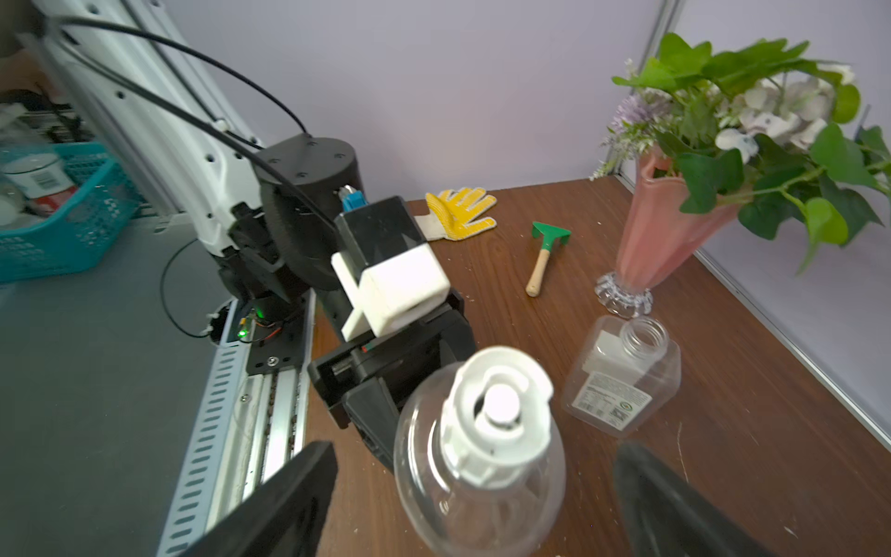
### lateral/vertical alignment correction for the ribbed white nozzle cap
1) 0.9 cm to the right, then 2.4 cm up
2) 0.9 cm to the right, then 2.4 cm down
1)

### side-to-side offset of the square labelled bottle from fingertips
1) 16.1 cm to the left
2) 16.1 cm to the right
2)

### Teleop check — nudging the hand 11 cm forward, would it still be short of the square labelled bottle?
1) Yes
2) No
1)

